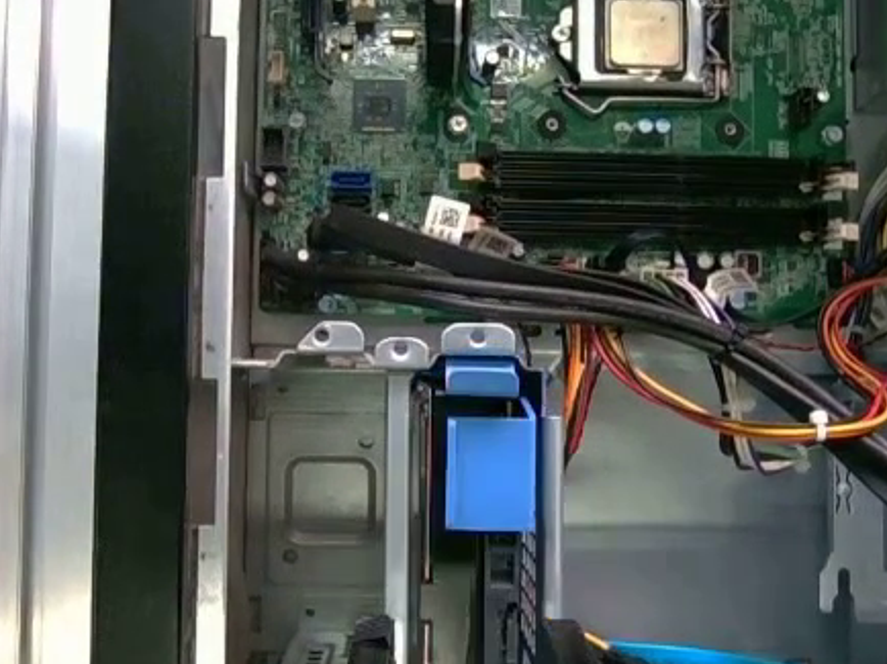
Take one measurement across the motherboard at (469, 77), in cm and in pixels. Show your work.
True span: about 24.3 cm
Endpoints: (262, 77), (845, 77)
Span in pixels = 845 - 262 = 583 px
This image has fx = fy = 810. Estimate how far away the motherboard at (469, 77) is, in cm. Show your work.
Depth = focal length * true span / span in pixels = 810 * 24.3 / 583 = 33.8 cm
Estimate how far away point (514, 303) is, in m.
0.260
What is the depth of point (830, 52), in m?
0.338
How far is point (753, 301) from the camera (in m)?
0.330
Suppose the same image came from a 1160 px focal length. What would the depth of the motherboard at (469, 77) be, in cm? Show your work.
Depth = focal length * true span / span in pixels = 1160 * 24.3 / 583 = 48.3 cm
